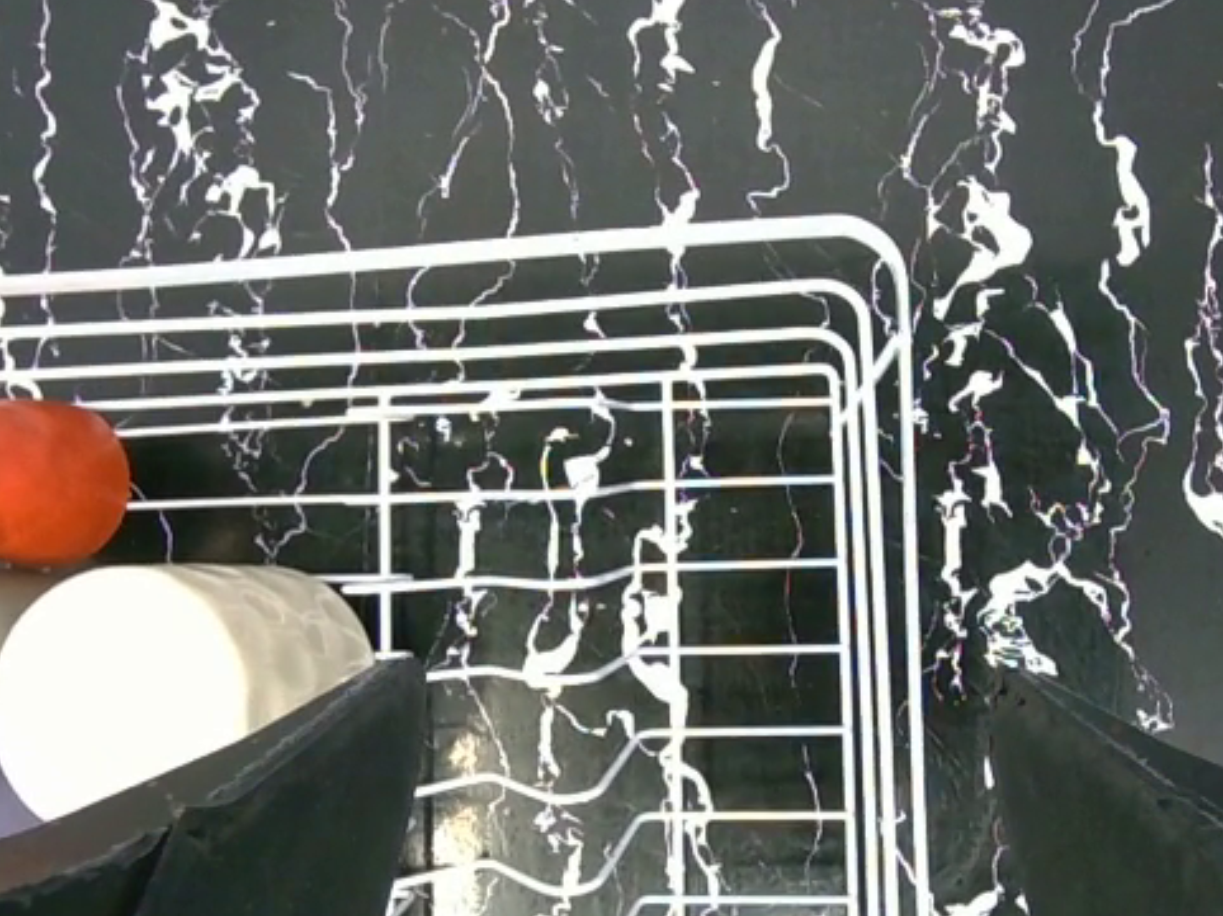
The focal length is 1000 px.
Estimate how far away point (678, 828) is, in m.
0.377
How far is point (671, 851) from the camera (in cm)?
37.7
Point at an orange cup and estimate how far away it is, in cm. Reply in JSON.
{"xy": [21, 483], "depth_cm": 34.4}
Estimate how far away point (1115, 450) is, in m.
0.376
